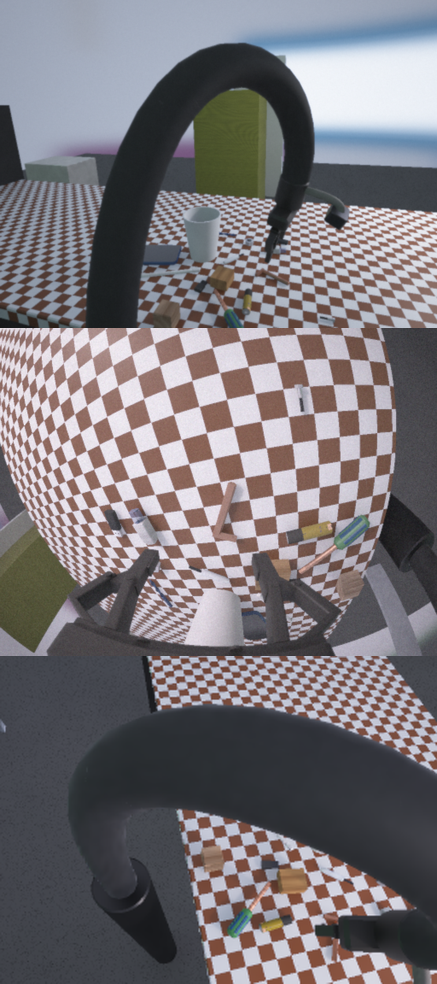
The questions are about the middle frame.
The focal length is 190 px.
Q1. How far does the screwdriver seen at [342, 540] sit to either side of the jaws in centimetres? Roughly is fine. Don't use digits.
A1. fifteen centimetres right

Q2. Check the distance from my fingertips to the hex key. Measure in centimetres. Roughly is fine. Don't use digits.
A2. six centimetres

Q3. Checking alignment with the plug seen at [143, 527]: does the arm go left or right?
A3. left

